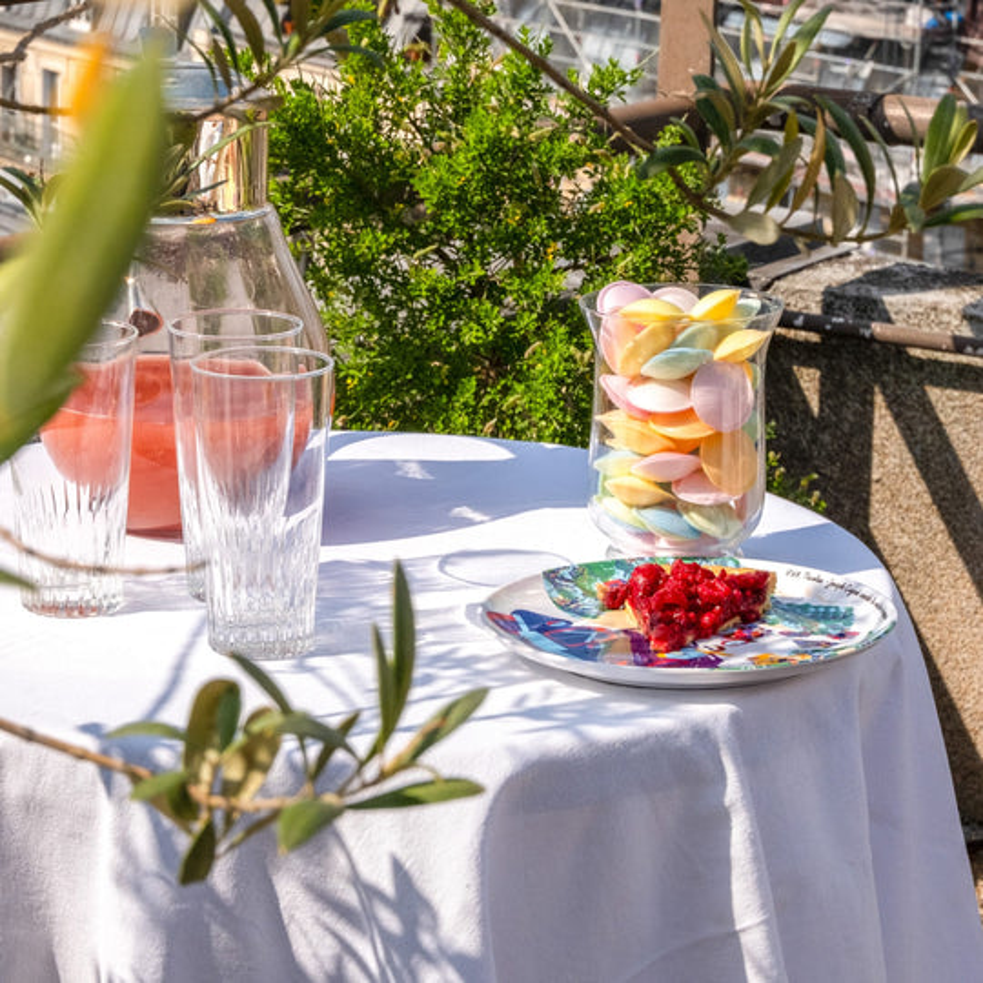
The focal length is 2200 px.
In the real world, the longest dimension of the glass vase is about 14 cm.
In the real world, the longest dimension of the pastel candy located at column 634, row 434 is about 5 cm.
In the real world, the longest dimension of the decorative plate located at column 716, row 659 is about 20 cm.
In the real world, the longest dimension of the glass carafe is about 24 cm.
